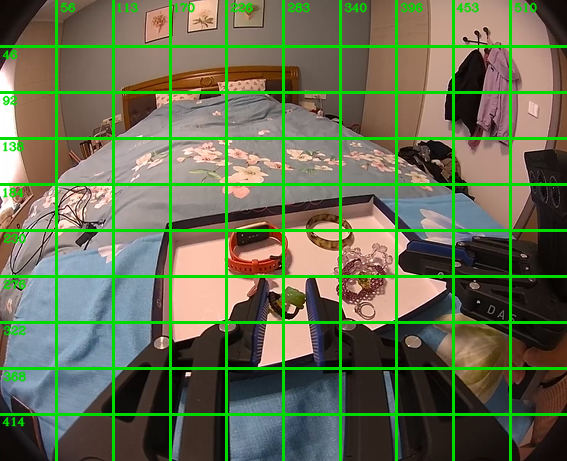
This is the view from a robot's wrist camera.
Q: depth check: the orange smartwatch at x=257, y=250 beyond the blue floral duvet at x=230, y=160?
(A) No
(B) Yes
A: (A)
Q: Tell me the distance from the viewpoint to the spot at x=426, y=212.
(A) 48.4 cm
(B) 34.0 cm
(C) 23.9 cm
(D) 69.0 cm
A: (B)
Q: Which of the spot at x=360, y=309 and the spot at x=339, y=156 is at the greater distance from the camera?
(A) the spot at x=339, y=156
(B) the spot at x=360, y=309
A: (A)
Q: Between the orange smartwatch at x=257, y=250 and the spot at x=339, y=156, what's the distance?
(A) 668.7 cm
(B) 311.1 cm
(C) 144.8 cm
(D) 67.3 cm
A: (D)
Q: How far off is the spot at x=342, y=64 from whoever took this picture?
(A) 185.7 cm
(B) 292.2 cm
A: (A)
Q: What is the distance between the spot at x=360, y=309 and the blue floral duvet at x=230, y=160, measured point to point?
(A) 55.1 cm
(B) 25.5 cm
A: (A)
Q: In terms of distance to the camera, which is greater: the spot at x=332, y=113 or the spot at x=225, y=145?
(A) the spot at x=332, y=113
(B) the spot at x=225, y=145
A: (A)
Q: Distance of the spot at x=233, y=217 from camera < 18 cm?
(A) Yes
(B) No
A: (B)
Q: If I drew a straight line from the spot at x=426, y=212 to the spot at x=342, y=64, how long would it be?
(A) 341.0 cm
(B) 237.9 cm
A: (B)
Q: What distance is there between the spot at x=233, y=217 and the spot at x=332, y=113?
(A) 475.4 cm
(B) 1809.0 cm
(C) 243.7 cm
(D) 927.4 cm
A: (C)
